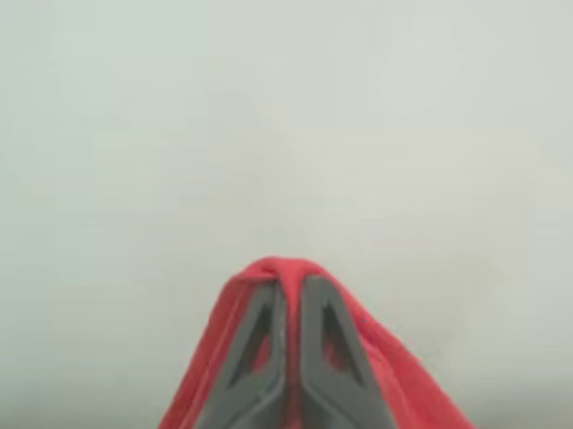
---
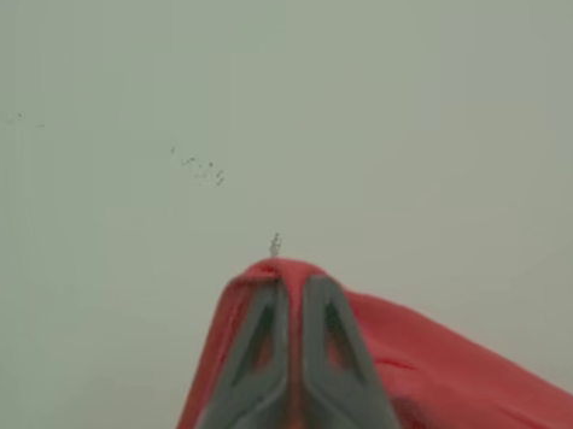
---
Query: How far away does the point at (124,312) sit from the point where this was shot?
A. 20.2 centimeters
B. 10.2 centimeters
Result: A.
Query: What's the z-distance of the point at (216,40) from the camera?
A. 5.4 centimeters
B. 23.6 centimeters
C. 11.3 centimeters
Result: B.
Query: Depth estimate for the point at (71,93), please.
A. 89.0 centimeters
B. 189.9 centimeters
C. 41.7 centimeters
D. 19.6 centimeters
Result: D.
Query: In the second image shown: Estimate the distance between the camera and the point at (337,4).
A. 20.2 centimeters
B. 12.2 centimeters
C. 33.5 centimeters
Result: C.
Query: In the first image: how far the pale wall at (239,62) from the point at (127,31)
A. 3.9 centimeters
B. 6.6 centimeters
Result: B.
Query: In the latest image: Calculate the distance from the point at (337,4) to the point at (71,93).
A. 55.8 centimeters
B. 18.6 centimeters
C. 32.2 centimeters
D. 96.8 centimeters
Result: B.
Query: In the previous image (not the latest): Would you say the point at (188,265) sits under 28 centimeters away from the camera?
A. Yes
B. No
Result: B.
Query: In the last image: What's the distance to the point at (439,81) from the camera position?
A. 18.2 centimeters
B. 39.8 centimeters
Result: B.
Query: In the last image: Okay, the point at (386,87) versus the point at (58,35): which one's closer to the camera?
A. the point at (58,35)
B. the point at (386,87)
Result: A.
